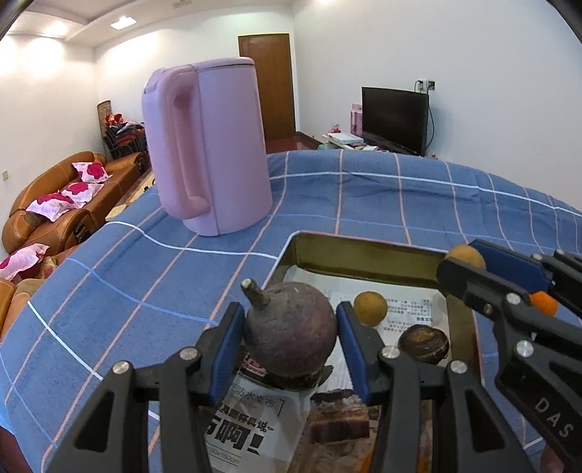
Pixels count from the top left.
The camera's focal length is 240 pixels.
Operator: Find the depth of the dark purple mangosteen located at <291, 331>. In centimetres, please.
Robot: approx. 9.5 cm
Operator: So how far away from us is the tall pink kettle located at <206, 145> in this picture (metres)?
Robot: approx. 0.232 m
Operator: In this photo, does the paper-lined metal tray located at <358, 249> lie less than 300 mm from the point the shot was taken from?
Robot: yes
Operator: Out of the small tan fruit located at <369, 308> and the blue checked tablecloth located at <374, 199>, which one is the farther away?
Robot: the blue checked tablecloth
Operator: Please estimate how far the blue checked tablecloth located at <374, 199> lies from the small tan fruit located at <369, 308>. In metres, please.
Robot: approx. 0.203 m
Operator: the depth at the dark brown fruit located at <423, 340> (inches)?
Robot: approx. 5.0 in
